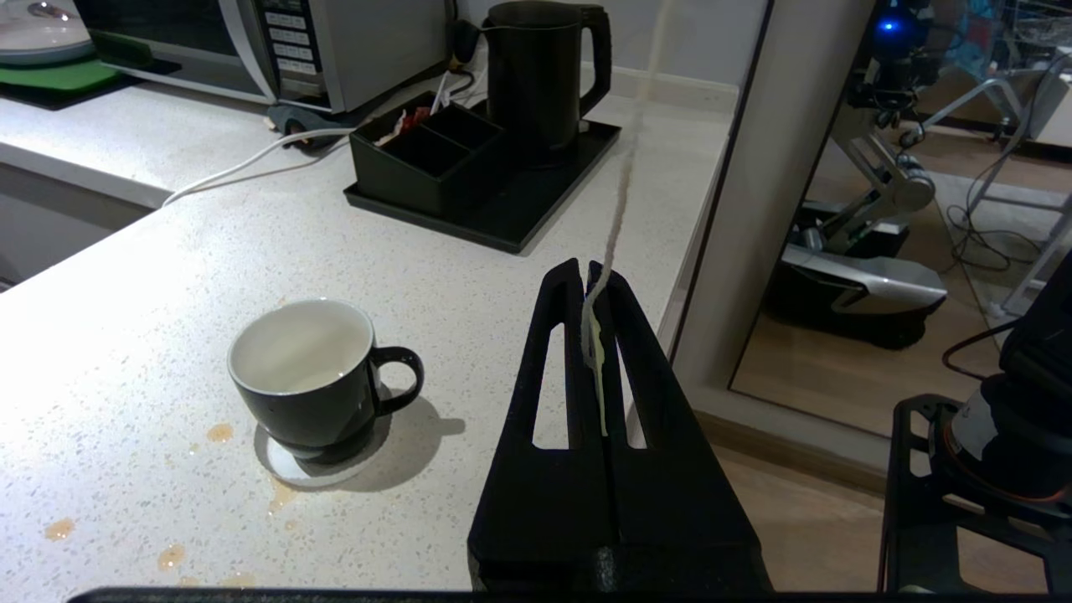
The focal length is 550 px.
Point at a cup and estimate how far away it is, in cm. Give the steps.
Location: (306, 377)
Endpoints: (266, 313), (372, 427)
Apparent size = √((372 − 266)² + (427 − 313)²) = 156 px
Actual size ≈ 10.8 cm
Distance from the camera = focal length × actual size / apparent size = 550 × 10.8 / 156 = 38.1 cm
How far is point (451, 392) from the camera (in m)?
0.445
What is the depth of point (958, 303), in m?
1.733
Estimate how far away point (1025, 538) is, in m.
0.426
